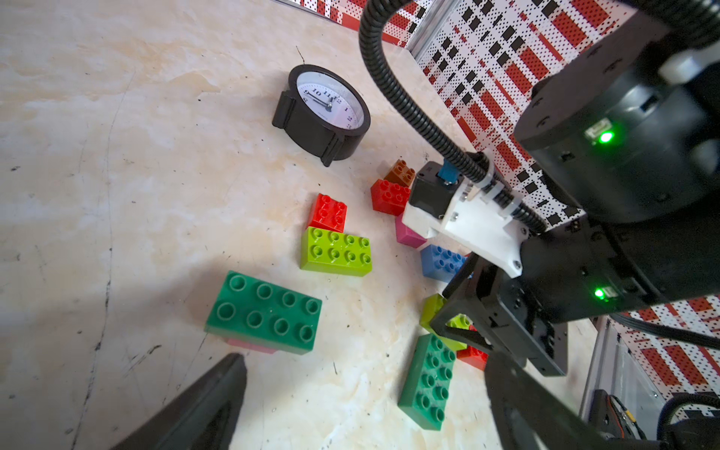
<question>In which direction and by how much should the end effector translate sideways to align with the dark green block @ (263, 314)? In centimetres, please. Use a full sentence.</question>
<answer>The horizontal offset in the image from the tool tip to the dark green block @ (263, 314) is 6.1 cm to the left.</answer>
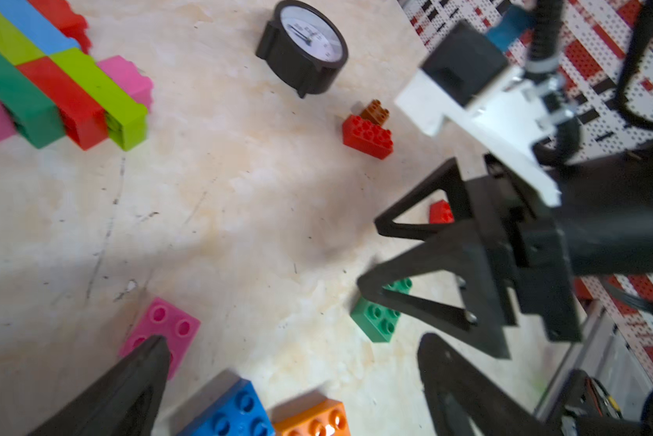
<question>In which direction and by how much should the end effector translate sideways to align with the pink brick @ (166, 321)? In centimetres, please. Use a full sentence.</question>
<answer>The horizontal offset in the image from the tool tip to the pink brick @ (166, 321) is 7.3 cm to the left.</answer>
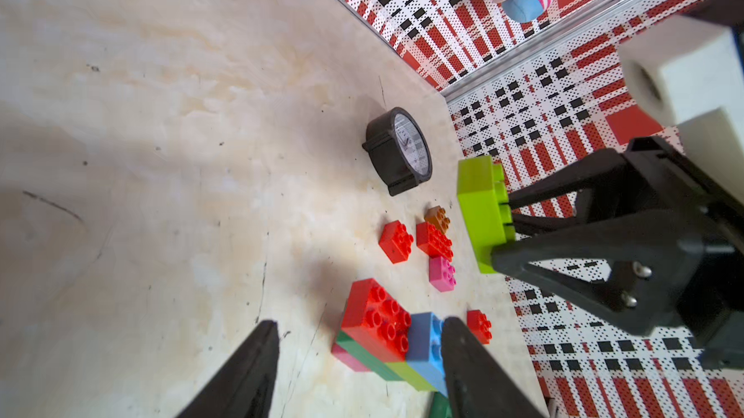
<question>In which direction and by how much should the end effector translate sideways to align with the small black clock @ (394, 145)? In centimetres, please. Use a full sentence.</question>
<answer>The horizontal offset in the image from the tool tip to the small black clock @ (394, 145) is 4.5 cm to the right.</answer>
